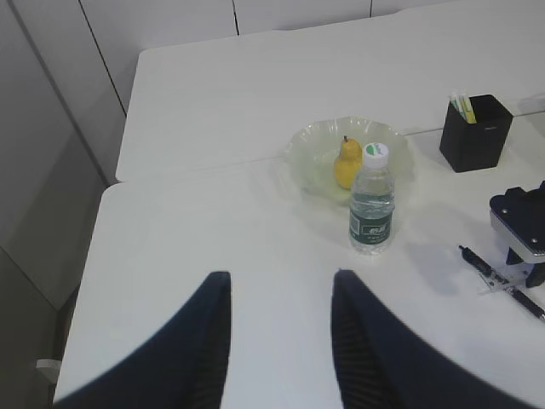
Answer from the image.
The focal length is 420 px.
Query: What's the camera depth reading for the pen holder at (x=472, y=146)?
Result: Approximately 68.9 centimetres
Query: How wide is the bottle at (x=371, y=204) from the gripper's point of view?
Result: Approximately 5.5 centimetres
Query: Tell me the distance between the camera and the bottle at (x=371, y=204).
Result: Approximately 54.8 centimetres
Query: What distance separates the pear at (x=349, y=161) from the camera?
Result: Approximately 68.4 centimetres
